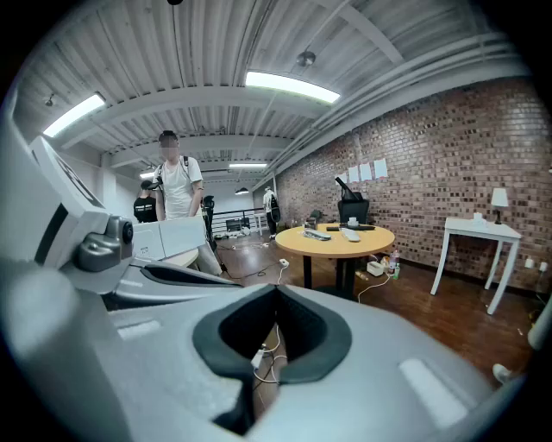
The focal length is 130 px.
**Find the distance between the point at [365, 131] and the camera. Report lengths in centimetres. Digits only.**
180.2

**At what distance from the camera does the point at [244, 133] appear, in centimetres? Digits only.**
305.6

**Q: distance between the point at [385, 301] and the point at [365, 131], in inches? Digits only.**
102.8

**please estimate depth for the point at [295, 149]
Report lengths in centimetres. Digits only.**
353.1

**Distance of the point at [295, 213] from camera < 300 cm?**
no

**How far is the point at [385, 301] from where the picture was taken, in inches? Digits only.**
38.9

